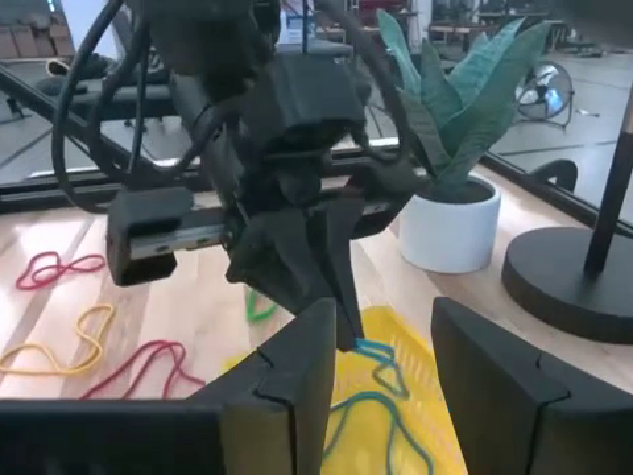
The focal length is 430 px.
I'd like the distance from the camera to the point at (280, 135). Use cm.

21.0 cm

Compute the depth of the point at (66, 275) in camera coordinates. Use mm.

452 mm

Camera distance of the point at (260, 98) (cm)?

21.7 cm

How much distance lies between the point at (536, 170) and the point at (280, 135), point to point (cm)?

49.5 cm

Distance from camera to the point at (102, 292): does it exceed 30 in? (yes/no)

no

